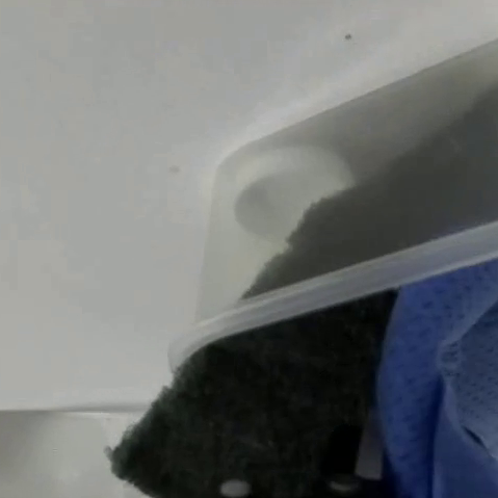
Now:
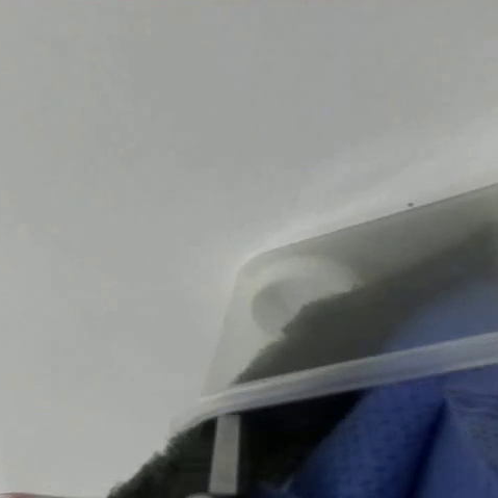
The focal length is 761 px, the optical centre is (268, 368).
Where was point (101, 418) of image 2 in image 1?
[35, 326]
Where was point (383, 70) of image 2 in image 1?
out of view
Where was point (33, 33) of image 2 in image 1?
out of view
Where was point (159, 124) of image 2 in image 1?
out of view
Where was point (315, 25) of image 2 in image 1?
out of view
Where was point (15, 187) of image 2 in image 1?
out of view
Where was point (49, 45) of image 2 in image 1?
out of view
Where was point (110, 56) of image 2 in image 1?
out of view
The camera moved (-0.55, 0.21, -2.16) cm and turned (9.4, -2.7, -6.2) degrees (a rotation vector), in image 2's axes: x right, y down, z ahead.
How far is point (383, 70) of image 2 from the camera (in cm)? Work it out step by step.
In image 1: out of view, so can't triangulate
Depth ≈ 16.2 cm
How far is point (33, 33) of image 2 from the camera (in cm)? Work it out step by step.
In image 1: out of view, so can't triangulate
Depth ≈ 15.2 cm
